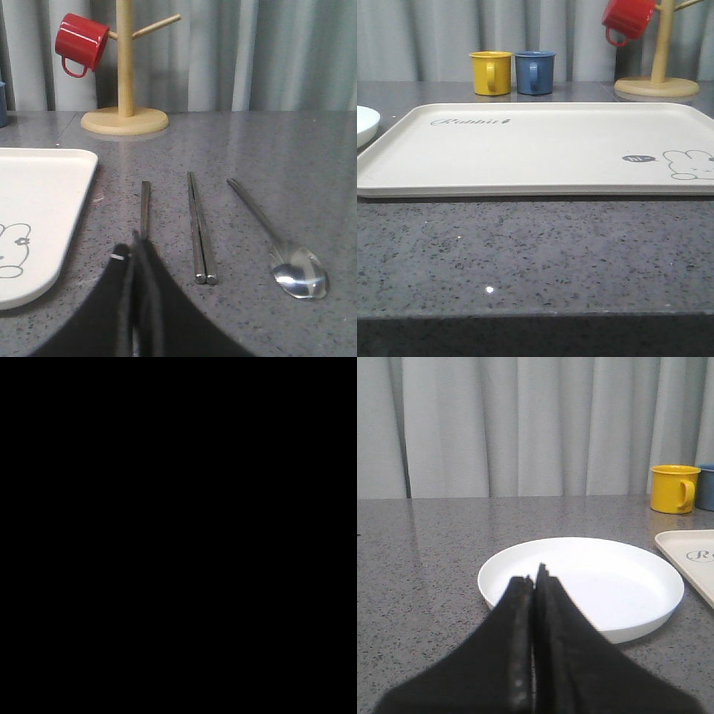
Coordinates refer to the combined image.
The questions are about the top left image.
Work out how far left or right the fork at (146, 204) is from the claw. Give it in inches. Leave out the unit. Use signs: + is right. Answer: +0.5
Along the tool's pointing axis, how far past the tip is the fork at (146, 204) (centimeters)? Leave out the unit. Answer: 21.6
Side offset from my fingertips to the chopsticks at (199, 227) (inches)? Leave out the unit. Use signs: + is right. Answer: +2.2
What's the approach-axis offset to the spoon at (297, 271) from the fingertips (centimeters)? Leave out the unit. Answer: 11.8
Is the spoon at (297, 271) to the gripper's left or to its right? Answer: right
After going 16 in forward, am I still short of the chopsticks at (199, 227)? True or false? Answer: false
